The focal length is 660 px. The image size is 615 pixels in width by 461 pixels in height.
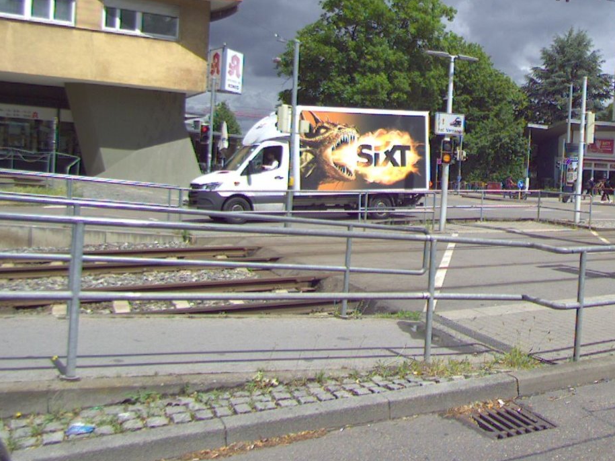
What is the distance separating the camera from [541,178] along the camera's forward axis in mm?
59817

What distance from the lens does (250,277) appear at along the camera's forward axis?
9.20 metres

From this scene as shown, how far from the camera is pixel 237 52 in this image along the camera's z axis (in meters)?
25.5

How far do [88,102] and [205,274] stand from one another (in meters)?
18.1

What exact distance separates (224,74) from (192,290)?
1725 centimetres

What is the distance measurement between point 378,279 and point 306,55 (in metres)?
24.0

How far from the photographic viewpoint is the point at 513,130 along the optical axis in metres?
57.6

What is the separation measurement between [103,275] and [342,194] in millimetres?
11082

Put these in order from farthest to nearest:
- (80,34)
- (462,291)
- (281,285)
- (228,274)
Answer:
(80,34)
(228,274)
(281,285)
(462,291)

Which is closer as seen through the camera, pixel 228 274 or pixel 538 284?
pixel 538 284

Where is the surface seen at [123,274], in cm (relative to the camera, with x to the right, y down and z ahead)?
(-242, 55, 963)

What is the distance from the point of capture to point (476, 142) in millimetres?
58918

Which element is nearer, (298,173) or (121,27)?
(298,173)

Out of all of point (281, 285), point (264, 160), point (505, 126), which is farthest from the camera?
point (505, 126)

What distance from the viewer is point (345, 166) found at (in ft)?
63.1

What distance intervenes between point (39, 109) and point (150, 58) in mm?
5734

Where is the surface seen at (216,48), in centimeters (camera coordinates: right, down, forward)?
(-323, -637, 2477)

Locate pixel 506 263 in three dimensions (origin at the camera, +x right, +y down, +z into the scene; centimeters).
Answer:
(307, 50, 994)

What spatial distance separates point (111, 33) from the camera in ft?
81.0

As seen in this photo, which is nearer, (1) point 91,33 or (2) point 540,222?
(2) point 540,222

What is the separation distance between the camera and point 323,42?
29.7 m

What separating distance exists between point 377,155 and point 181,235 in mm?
7691

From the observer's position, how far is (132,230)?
13524 mm
